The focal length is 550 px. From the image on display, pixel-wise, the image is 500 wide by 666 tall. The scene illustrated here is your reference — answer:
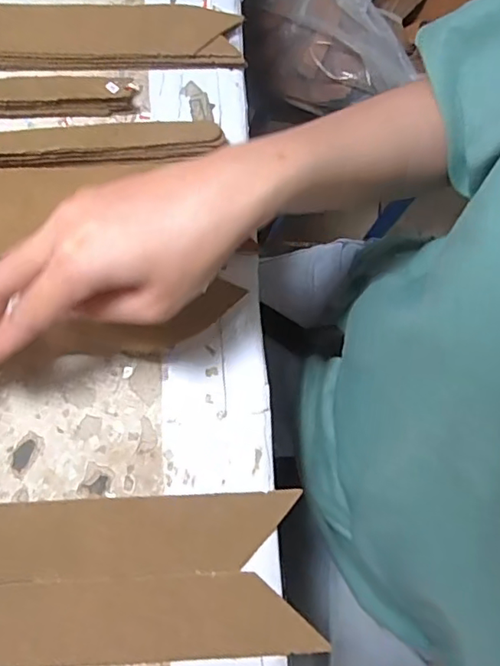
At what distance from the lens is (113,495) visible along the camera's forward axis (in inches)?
12.39

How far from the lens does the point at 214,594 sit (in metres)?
0.313

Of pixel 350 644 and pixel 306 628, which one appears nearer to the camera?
pixel 306 628

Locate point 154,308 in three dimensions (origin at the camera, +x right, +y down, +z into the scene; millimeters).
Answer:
(-43, -12, 243)

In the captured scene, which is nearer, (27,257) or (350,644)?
(27,257)

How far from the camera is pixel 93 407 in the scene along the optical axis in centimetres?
32.0

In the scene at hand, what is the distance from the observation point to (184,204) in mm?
227

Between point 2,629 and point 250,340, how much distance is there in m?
0.198

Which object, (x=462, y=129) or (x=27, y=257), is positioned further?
(x=462, y=129)

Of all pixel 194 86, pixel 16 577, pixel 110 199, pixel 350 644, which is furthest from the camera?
pixel 350 644

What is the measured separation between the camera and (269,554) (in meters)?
0.321

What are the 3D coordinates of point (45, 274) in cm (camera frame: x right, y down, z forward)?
(-8.7, -2.5, 22.4)

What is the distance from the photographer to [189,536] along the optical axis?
31.6 centimetres

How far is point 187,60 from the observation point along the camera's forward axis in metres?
0.342

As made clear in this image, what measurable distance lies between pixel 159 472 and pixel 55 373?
82mm

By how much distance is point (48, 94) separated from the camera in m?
0.320

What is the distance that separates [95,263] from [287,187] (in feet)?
0.299

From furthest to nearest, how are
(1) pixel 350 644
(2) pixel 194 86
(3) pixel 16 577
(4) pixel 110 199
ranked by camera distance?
1. (1) pixel 350 644
2. (2) pixel 194 86
3. (3) pixel 16 577
4. (4) pixel 110 199

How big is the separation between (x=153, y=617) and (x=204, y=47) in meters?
0.335

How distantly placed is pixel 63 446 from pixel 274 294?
0.786ft

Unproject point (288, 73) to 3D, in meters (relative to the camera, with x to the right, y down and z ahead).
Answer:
(0.040, -0.279, 0.561)

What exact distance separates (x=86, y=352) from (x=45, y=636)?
0.145 metres

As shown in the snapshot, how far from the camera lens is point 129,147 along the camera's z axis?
0.321m
